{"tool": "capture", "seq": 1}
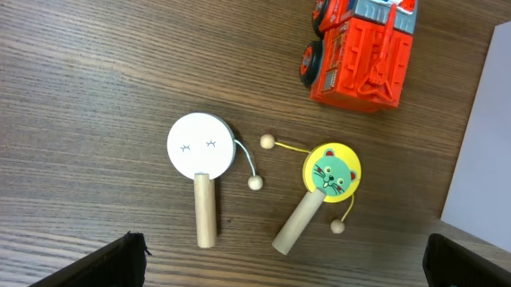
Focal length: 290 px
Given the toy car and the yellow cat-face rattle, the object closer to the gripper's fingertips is the toy car.
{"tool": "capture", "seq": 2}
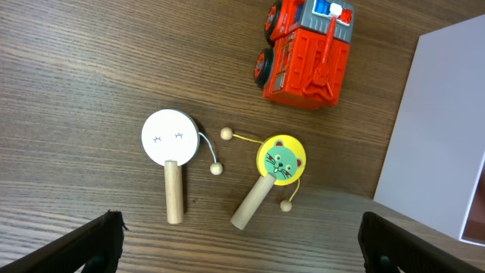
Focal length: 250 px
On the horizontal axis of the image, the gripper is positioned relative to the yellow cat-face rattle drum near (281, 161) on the left.
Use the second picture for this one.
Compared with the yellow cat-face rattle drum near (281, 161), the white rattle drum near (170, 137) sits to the left in the photo.
